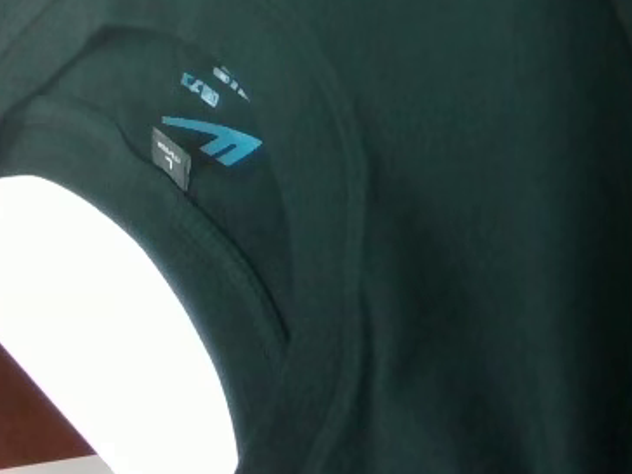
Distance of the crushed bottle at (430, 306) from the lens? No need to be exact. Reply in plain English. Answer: I can't answer that: there isn't a crushed bottle in the photo.
Give the pixel coordinates of the collar. Answer: (306, 282)
Distance between the spot at pixel (302, 28) and the spot at pixel (467, 84) please
No need to be exact. Reply in plain English. Answer: Straight-line distance, the spot at pixel (302, 28) to the spot at pixel (467, 84): 6 cm.
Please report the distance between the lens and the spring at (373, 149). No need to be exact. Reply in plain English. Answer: I don't see the spring anywhere in the frame.
